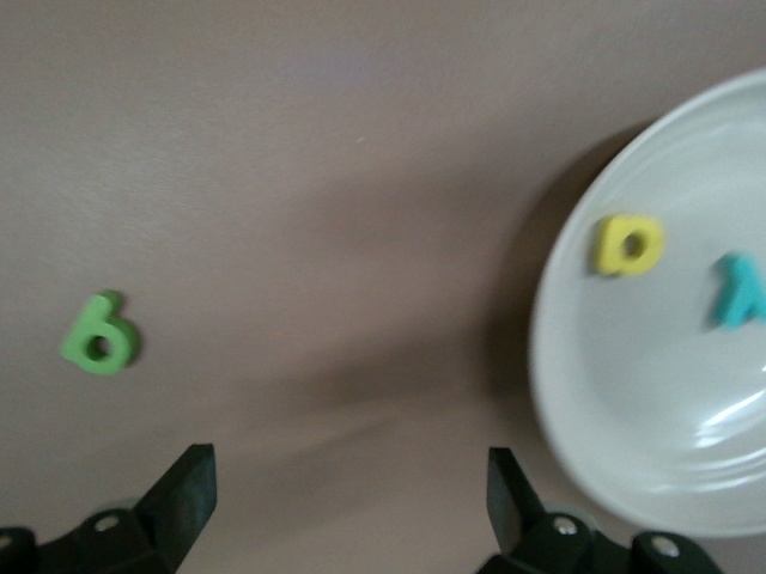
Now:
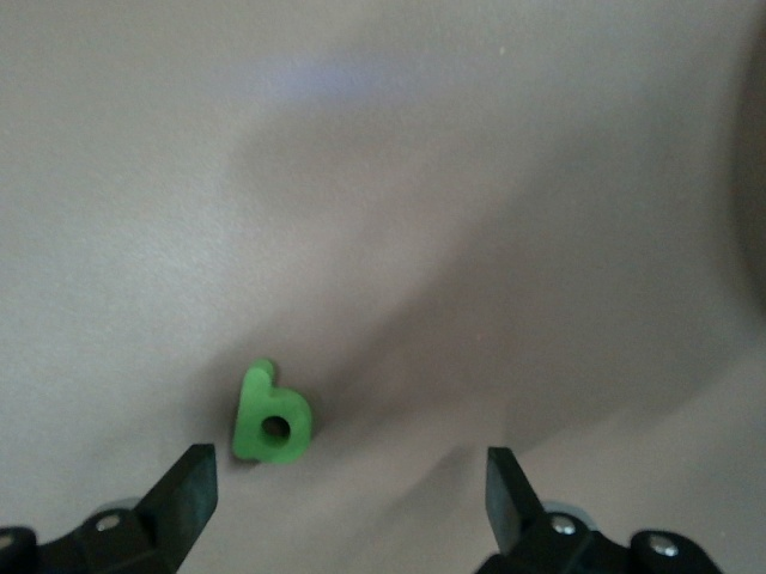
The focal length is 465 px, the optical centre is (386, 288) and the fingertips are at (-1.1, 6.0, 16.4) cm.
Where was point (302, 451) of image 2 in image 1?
[114, 370]
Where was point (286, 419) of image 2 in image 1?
[112, 342]
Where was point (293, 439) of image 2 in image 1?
[112, 359]
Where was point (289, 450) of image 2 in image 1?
[104, 365]
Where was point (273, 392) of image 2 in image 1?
[109, 319]
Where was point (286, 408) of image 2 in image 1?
[116, 335]
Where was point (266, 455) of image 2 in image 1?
[83, 362]
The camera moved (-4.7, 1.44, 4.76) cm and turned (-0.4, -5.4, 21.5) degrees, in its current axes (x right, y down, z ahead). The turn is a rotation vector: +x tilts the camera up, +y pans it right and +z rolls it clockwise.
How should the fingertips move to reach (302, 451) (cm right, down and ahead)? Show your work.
In image 1: (114, 370)
Lens distortion: small
Without the rotation = (114, 370) rotated by (0.4, 5.4, -21.5) degrees = (215, 445)
Disparity in x = 215 - 302 = -87 px
Pixels from centre = 215 - 386 = -171 px
Depth = (focal length * move right - pixels from centre * move ahead) / disparity = (465 * (-4.7) - (-171) * 4.76) / (-87) = (-2185.5 - (-813.96)) / (-87) = -1371.54 / (-87) = 15.8 cm
Right of the camera = (x - centre x) * depth / focal length = (302 - 386) * 15.8 / 465 = -2.9 cm
Down from the camera = (y - centre y) * depth / focal length = (451 - 288) * 15.8 / 465 = 5.5 cm
Offset = (right, down, depth) - fingertips = (-2.9, 5.5, 15.8) - (-1.1, 6.0, 16.4) = (-1.8, -0.5, -0.6) cm
Is that point where the fingertips would close? yes
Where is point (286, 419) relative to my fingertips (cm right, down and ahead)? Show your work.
In image 1: (112, 342)
Lens distortion: small
Without the rotation = (112, 342) rotated by (0.4, 5.4, -21.5) degrees = (203, 421)
Disparity in x = 203 - 286 = -83 px
Pixels from centre = 203 - 386 = -183 px
Depth = (focal length * move right - pixels from centre * move ahead) / disparity = (465 * (-4.7) - (-183) * 4.76) / (-83) = (-2185.5 - (-871.08)) / (-83) = -1314.42 / (-83) = 15.8 cm
Right of the camera = (x - centre x) * depth / focal length = (286 - 386) * 15.8 / 465 = -3.4 cm
Down from the camera = (y - centre y) * depth / focal length = (419 - 288) * 15.8 / 465 = 4.5 cm
Offset = (right, down, depth) - fingertips = (-3.4, 4.5, 15.8) - (-1.1, 6.0, 16.4) = (-2.3, -1.5, -0.6) cm
Is that point where the fingertips would close? maybe
